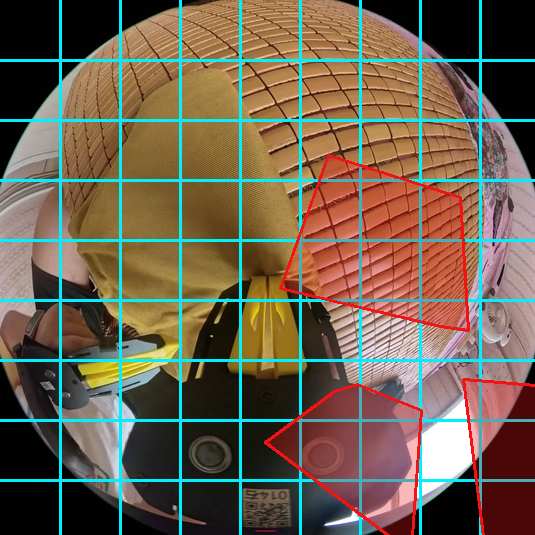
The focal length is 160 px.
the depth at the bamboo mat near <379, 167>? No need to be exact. approximately 12 cm
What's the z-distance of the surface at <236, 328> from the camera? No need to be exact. approximately 8 cm
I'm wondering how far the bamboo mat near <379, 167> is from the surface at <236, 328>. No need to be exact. approximately 20 cm
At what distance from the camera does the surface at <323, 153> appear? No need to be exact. approximately 12 cm
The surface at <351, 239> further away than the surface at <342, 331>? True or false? false
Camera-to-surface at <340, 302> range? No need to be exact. approximately 20 cm
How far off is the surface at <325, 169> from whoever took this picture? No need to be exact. approximately 13 cm
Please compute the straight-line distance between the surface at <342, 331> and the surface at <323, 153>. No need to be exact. approximately 25 cm
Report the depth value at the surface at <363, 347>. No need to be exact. approximately 25 cm
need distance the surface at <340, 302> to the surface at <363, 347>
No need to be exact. approximately 14 cm
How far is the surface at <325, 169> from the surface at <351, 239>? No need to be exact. approximately 8 cm
